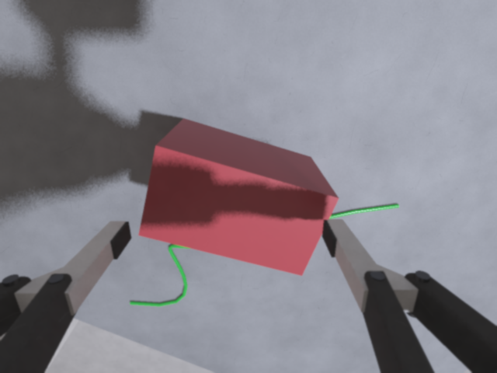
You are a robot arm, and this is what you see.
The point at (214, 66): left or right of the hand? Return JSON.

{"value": "left"}

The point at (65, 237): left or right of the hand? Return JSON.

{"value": "left"}

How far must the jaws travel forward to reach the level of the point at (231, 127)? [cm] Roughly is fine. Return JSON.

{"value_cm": 8}

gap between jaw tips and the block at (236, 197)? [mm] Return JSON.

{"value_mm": 18}

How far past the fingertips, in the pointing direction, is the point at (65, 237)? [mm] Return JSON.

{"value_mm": 87}

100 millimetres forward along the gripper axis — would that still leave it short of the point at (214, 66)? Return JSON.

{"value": false}

